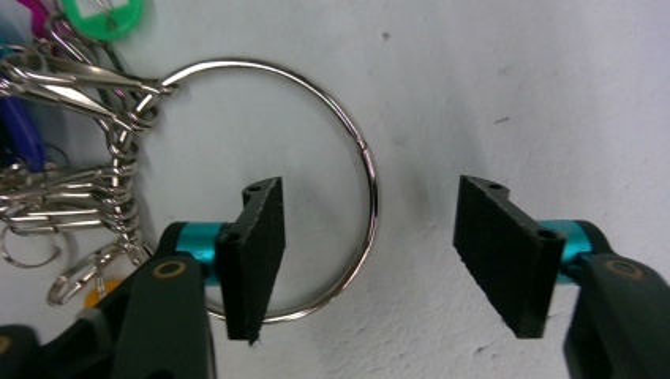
Prompt: please estimate depth for the point at <289, 318>
Use cm. Format: JSON
Response: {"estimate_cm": 11.9}

Prompt: depth from camera for the point at <92, 65>
Use cm. Format: JSON
Response: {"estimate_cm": 9.8}

Prompt: Check whether the distance from the camera to the point at <620, 300> is below 7.8cm. Format: JSON
Response: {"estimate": true}

Prompt: Checking: how far is the point at <659, 166> from the point at <583, 207>? Use cm. Format: JSON
Response: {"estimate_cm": 2.6}

Prompt: Checking: how far is the point at <659, 166> from my camera right now? Use cm. Format: JSON
Response: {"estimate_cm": 10.9}

